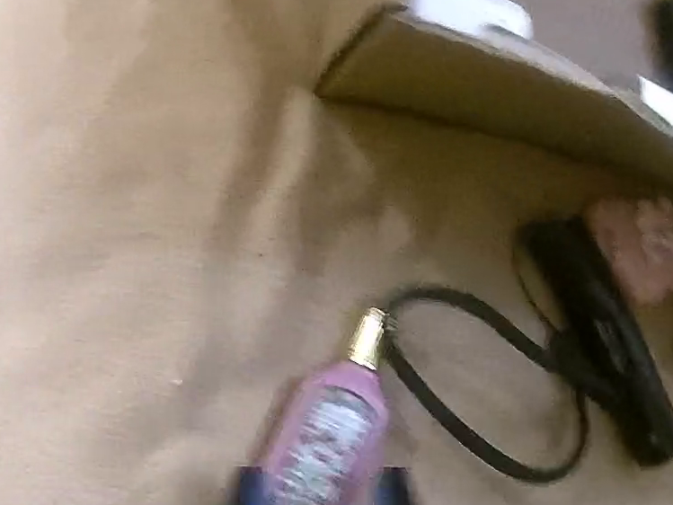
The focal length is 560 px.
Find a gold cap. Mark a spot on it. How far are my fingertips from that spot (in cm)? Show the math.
Where the fingertips would meet: pixel (320, 481), depth ≈ 13.1 cm
Gold cap: pixel (368, 336), depth ≈ 14.9 cm
Forward = object depth − fingertip depth = 14.9 − 13.1 = 1.8 cm
Right of the fingertips ≈ 1.3 cm
Down from the fingertips ≈ -3.5 cm
Distance = √(forward² + right² + down²) = √(1.8² + 1.3² + (-3.5)²) = 4.1 cm
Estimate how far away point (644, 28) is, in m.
0.16
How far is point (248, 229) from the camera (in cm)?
14.4
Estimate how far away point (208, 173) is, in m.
0.14
